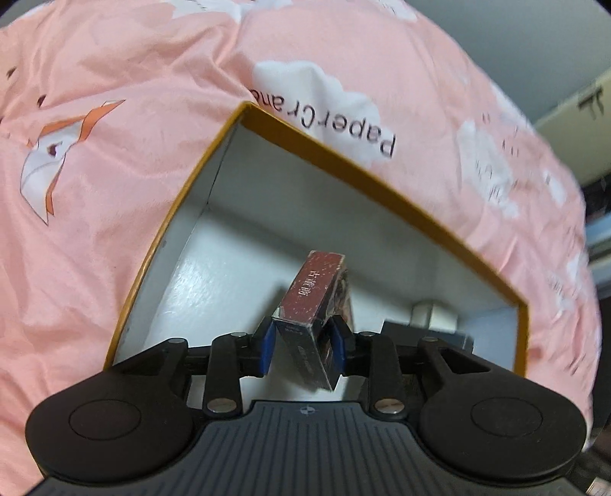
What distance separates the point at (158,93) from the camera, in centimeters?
Depth: 19.2 centimeters.

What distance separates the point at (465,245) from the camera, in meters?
It's 0.160 meters away.

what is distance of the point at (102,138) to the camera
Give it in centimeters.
Looks like 16.4 centimeters.

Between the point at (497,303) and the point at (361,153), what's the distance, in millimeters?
Roughly 184 millimeters in a straight line.

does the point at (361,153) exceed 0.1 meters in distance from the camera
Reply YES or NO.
YES.

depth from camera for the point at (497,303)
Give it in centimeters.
The point at (497,303) sits about 21.2 centimeters away.

